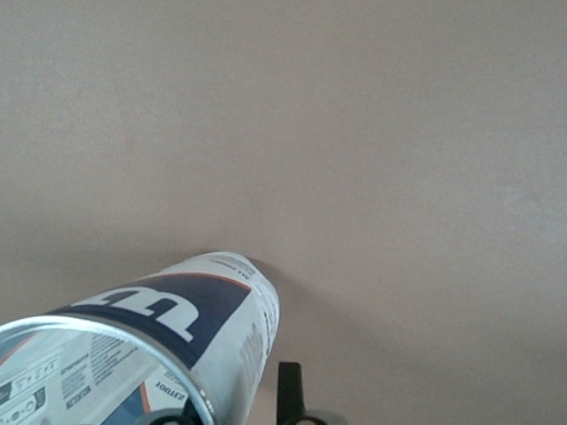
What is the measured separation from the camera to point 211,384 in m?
0.131

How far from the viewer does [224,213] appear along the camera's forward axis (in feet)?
1.039

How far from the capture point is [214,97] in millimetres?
318

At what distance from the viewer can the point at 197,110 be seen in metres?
0.319

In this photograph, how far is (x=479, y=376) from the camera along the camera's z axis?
11.84 inches

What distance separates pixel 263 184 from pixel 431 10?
5.89 inches

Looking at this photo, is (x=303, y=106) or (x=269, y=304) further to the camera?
(x=303, y=106)

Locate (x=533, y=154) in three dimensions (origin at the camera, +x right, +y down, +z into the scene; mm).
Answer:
(152, -35, 298)

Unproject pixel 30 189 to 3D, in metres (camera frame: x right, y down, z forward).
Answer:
(-0.172, -0.015, 0.330)

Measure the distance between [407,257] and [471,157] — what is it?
73mm

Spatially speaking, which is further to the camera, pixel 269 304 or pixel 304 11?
pixel 304 11

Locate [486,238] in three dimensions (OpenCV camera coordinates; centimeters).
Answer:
(12.5, 1.6, 30.1)

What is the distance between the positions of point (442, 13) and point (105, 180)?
0.790 ft

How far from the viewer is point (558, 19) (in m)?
0.297

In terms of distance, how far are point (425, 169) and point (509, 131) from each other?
0.182ft

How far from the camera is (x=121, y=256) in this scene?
32.4 cm

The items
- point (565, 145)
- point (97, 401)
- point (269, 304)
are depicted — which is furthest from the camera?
point (565, 145)

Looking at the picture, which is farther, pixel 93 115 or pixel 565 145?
pixel 93 115

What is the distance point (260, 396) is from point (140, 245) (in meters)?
0.126

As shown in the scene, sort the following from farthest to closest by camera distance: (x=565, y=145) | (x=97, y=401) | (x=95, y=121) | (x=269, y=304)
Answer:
(x=95, y=121) > (x=565, y=145) > (x=269, y=304) > (x=97, y=401)

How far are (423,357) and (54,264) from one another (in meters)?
0.251

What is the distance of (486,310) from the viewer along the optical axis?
300mm

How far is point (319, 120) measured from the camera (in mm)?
311
